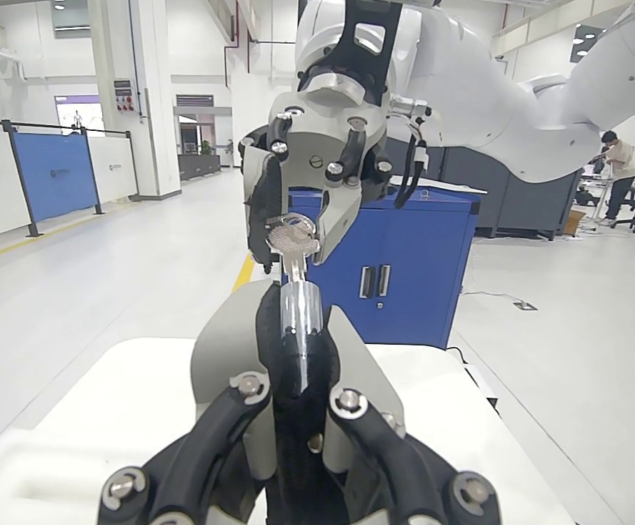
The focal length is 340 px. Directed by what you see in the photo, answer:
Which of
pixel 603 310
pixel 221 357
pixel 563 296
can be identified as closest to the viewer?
pixel 221 357

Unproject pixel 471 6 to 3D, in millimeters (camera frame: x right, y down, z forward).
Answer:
(2849, -4723, 6860)

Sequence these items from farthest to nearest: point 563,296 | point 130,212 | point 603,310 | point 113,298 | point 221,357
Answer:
point 130,212 → point 563,296 → point 603,310 → point 113,298 → point 221,357

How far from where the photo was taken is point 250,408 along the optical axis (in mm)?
82

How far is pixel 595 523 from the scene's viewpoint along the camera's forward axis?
0.893m

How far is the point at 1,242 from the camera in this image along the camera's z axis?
320.3 cm

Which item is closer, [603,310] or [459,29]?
[459,29]

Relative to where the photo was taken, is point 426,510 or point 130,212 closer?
point 426,510

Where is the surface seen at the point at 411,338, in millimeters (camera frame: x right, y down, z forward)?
(346, 277, 1245)

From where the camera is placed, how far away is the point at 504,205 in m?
4.190

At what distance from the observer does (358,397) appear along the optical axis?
3.39 inches

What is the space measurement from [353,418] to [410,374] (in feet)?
1.614

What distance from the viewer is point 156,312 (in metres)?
2.028

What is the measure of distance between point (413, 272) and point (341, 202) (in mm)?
1029

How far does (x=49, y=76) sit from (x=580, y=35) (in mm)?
8948

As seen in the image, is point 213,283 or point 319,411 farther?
point 213,283

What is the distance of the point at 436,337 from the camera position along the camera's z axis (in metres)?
1.249

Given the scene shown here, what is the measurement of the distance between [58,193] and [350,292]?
4343 mm

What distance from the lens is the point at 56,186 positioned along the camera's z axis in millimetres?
3929

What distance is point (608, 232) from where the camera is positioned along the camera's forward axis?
492.8cm

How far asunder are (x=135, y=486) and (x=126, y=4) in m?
6.375

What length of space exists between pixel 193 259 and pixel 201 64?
5.276 m

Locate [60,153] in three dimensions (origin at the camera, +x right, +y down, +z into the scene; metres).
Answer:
(-3.041, -1.309, 3.999)
